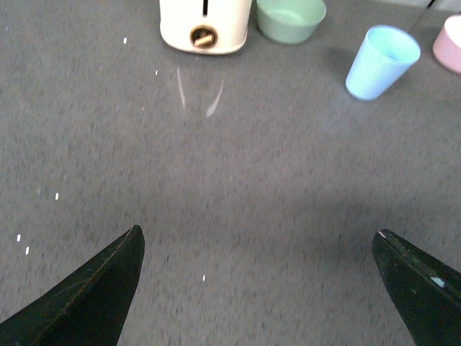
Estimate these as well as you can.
[INFO] axial distance tip to the green bowl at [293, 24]: 42.8 cm
[INFO] TCP correction for the green bowl: 9.1 cm right, 5.2 cm up
